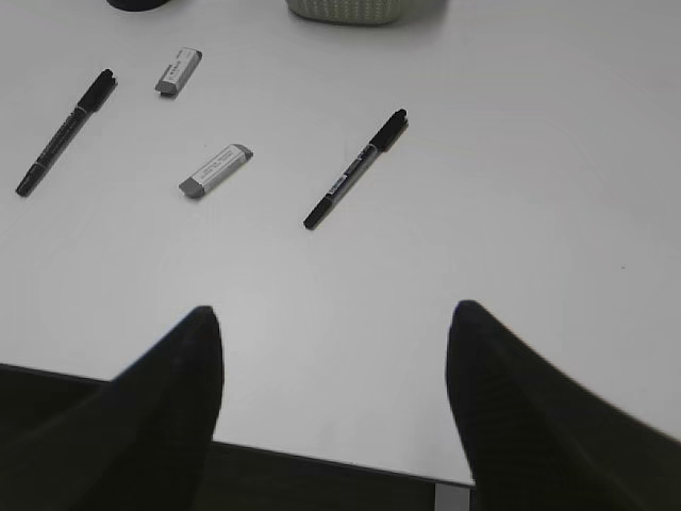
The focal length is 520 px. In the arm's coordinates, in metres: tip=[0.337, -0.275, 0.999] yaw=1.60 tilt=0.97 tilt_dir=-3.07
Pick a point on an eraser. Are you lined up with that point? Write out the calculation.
Eraser: pixel (178, 71)
Going straight down, the gripper lands at: (354, 473)
Gap right in the image: about -0.145 m
Gap up in the image: about 0.328 m
Image right, in the arm's axes = (cos(yaw), sin(yaw)) = (cos(1.60), sin(1.60)) = (-0.029, 1.000)
Image up, in the arm's axes = (-sin(yaw), cos(yaw)) = (-1.000, -0.029)
Move = gap right * image right + gap up * image up = -0.145 * (-0.029, 1.000) + 0.328 * (-1.000, -0.029) = (-0.324, -0.155) m
Target = tip + move = (0.337, -0.275) + (-0.324, -0.155) = (0.013, -0.430) m
Distance to move = sqrt((-0.324)^2 + (-0.155)^2) = 0.359 m
Lined up (within 0.02 m)? 0.359 >= 0.02, so no
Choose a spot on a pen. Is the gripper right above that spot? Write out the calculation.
Pen: pixel (90, 101)
Going straight down, the gripper lands at: (354, 473)
Gap right in the image: about -0.216 m
Gap up in the image: about 0.296 m
Image right, in the arm's axes = (cos(yaw), sin(yaw)) = (cos(1.60), sin(1.60)) = (-0.029, 1.000)
Image up, in the arm's axes = (-sin(yaw), cos(yaw)) = (-1.000, -0.029)
Move = gap right * image right + gap up * image up = -0.216 * (-0.029, 1.000) + 0.296 * (-1.000, -0.029) = (-0.290, -0.225) m
Target = tip + move = (0.337, -0.275) + (-0.290, -0.225) = (0.047, -0.500) m
Distance to move = sqrt((-0.290)^2 + (-0.225)^2) = 0.367 m
Lined up (within 0.02 m)? 0.367 >= 0.02, so no
